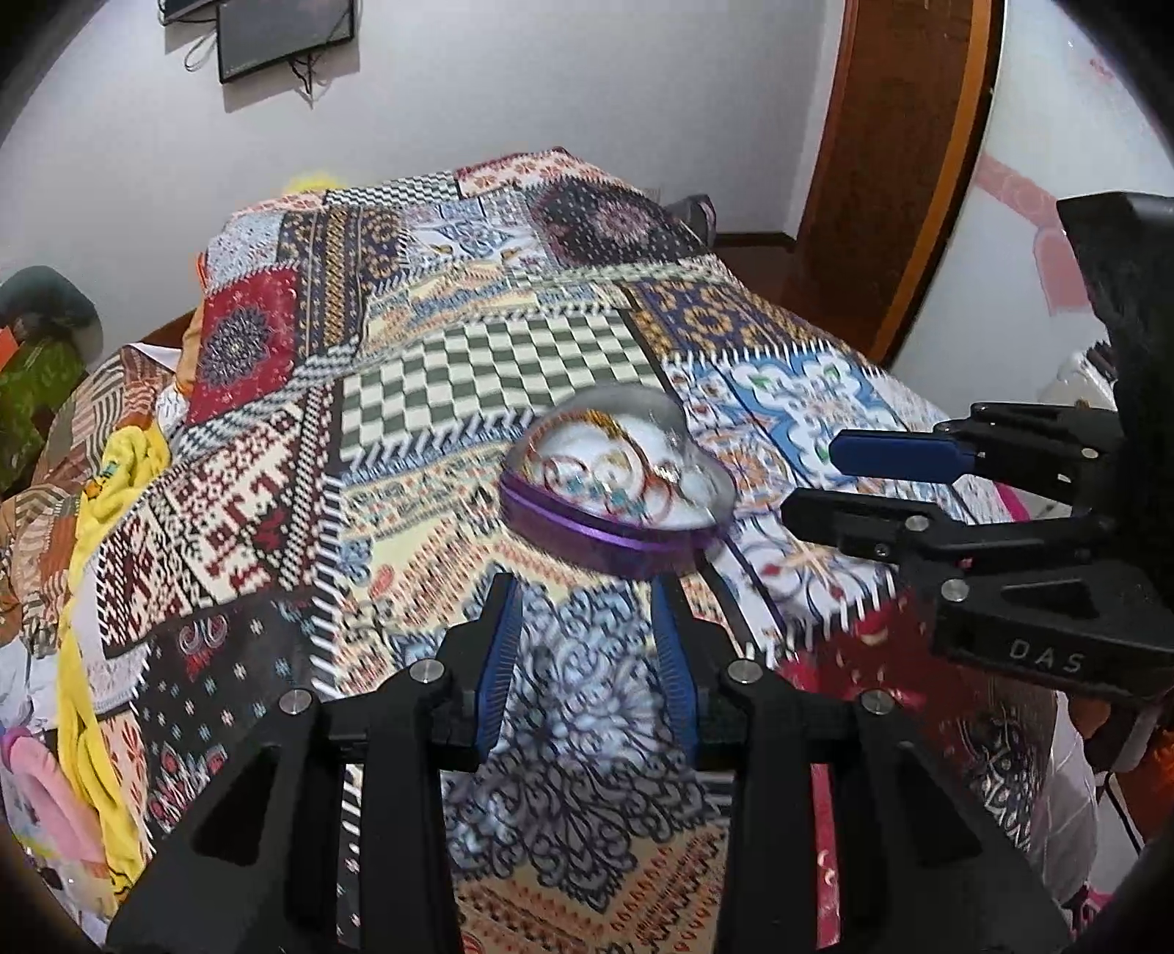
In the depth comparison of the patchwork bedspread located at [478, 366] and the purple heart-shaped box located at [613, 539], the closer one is the purple heart-shaped box.
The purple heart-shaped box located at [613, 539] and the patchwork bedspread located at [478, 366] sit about 158 mm from each other.
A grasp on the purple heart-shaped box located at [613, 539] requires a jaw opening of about 94 mm.
